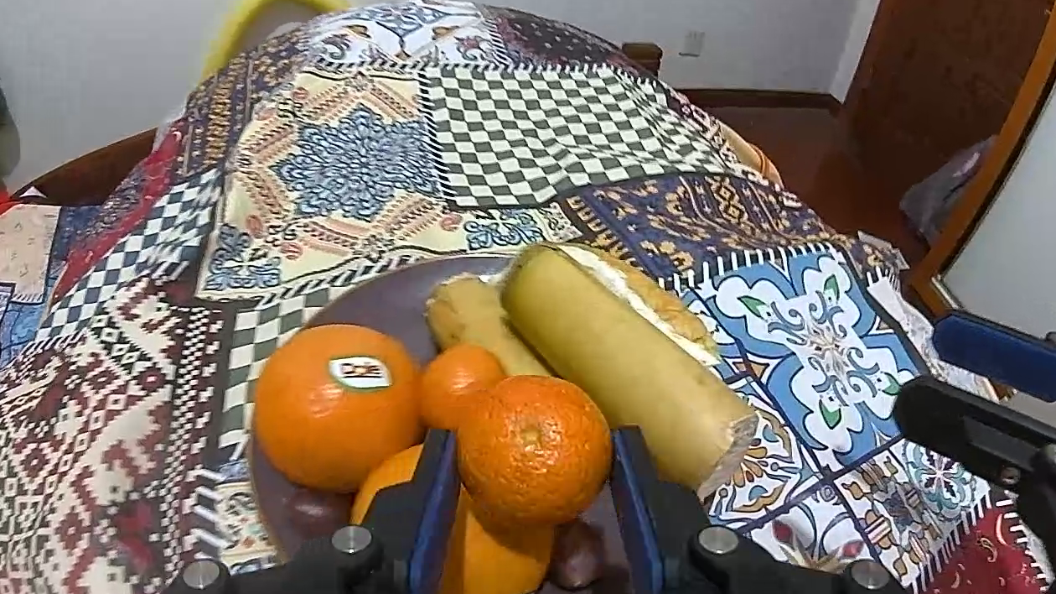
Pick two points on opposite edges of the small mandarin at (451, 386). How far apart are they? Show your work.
Physical size ≈ 3.1 cm
Endpoints: (423, 417), (485, 350)
Size in the image = sqrt((485 - 423)^2 + (417 - 350)^2) = 91 px
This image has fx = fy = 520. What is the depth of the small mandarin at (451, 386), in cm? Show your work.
Distance from the camera = focal length * physical size / size in the image = 520 * 3.1 / 91 = 17.7 cm
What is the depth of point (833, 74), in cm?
184.2
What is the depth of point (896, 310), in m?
0.28
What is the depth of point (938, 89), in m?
1.36
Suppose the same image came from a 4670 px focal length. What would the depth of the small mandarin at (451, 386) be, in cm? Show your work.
Distance from the camera = focal length * physical size / size in the image = 4670 * 3.1 / 91 = 159.1 cm
